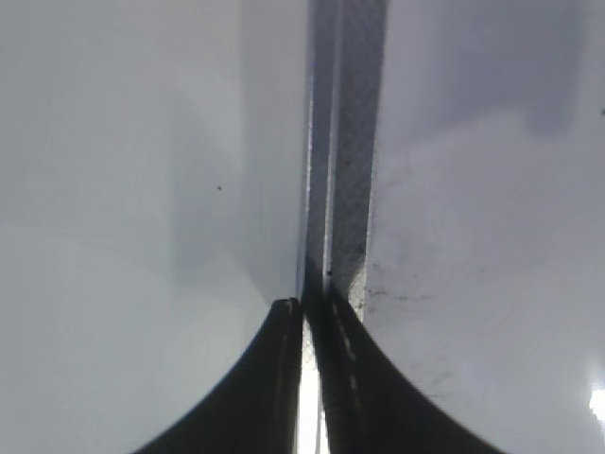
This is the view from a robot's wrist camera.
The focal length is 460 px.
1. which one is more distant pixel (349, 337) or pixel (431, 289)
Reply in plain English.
Between pixel (431, 289) and pixel (349, 337), the one that lies farther from the camera is pixel (431, 289).
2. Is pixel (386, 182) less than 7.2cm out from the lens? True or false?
False.
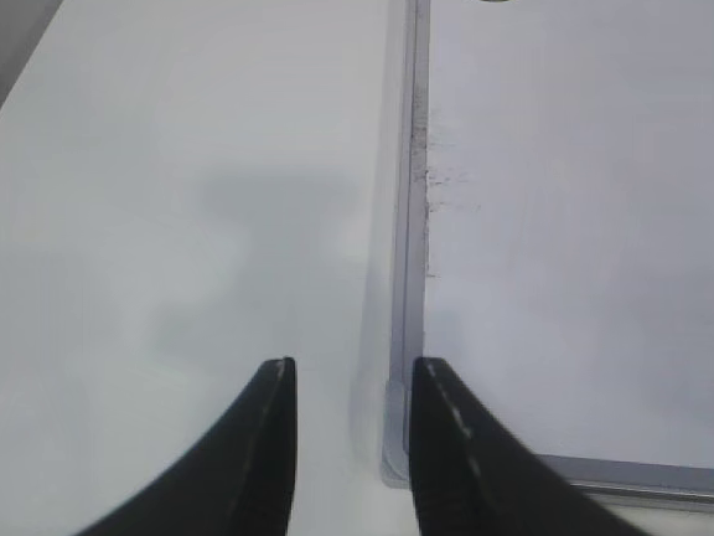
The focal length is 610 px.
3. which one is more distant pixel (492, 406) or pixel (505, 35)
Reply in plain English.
Between pixel (505, 35) and pixel (492, 406), the one that lies farther from the camera is pixel (505, 35).
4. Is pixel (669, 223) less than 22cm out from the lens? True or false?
False.
